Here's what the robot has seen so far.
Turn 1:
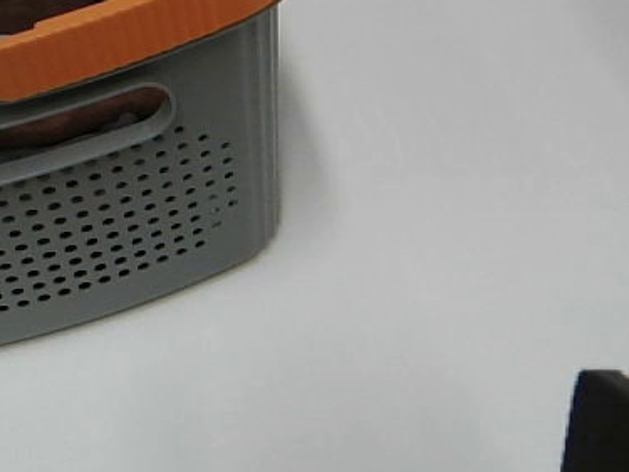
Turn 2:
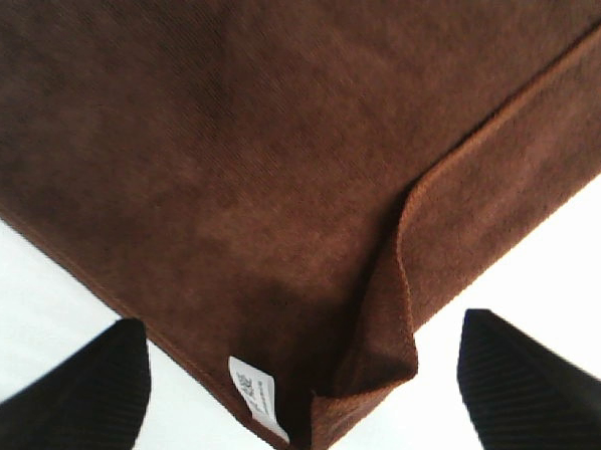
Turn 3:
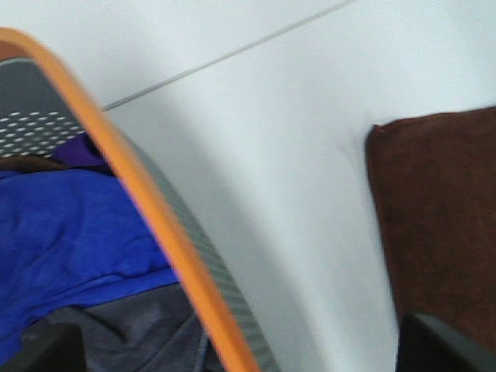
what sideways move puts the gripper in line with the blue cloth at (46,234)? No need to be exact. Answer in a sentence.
The left/right gap between the gripper fingers and the blue cloth at (46,234) measures 16 cm to the left.
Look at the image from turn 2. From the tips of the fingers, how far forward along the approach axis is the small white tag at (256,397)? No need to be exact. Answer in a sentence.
The gripper's remaining advance to be level with the small white tag at (256,397) is 7 cm.
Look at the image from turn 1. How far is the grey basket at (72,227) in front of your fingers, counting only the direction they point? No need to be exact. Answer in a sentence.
Measured along the approach axis, the fingertips are short of the grey basket at (72,227) by 25 cm.
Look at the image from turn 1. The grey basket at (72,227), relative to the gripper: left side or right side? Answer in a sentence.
Aligning the TCP with the grey basket at (72,227) requires a shift to the left.
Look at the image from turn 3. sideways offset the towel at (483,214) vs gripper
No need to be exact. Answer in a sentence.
For the fingers to line up with the towel at (483,214), the hand should shift 21 cm to the right.
